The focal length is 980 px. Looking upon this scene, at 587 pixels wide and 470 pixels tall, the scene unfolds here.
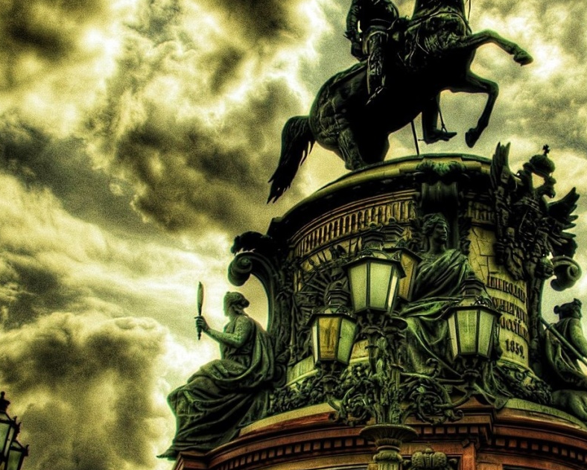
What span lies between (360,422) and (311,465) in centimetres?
564

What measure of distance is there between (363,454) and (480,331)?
20.5 feet

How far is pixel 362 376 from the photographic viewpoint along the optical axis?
10.1 m

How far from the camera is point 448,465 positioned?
14.7 m

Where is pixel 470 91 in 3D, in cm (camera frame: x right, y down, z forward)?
(380, -309, 2088)

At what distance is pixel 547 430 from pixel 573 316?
4108 mm

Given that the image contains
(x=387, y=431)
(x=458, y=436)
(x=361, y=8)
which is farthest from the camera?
(x=361, y=8)

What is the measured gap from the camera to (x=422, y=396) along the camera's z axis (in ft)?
32.1

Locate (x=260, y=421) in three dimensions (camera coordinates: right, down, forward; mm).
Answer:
(-593, 3344, 17530)

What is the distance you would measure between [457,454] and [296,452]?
8.69 feet

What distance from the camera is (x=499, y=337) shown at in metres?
16.9

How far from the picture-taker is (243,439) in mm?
16431

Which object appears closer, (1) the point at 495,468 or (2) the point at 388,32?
(1) the point at 495,468

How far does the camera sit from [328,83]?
22.3 meters

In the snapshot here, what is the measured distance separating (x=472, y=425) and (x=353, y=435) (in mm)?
1870

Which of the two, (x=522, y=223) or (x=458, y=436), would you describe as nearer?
(x=458, y=436)

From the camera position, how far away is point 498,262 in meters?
17.9

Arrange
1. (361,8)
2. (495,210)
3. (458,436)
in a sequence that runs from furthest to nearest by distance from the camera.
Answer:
(361,8) → (495,210) → (458,436)

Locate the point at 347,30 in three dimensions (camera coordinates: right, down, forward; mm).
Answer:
(1281, -4816, 23157)

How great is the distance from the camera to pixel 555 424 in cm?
1531

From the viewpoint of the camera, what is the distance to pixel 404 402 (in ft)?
47.9

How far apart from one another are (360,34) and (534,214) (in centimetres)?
691
